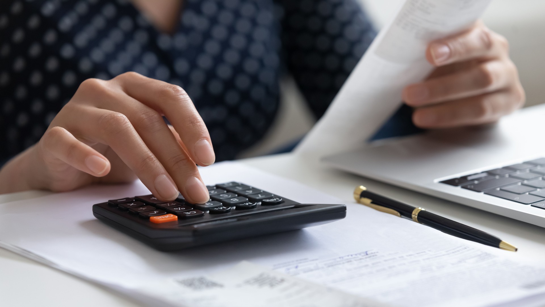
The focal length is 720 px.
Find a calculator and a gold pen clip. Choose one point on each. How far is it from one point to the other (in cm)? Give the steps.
Calculator: at (212, 217), depth ≈ 44.3 cm
Gold pen clip: at (370, 202), depth ≈ 53.1 cm
Gap across the image ≈ 10.9 cm
Depth gap = 53.1 − 44.3 = 8.8 cm
Total distance = √(gap across the image² + depth gap²) = √(10.9² + 8.8²) = 14.0 cm
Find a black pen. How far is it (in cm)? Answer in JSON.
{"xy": [427, 218], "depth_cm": 48.8}
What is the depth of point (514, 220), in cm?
50.5
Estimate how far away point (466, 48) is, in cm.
65.5
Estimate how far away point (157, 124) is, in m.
0.516
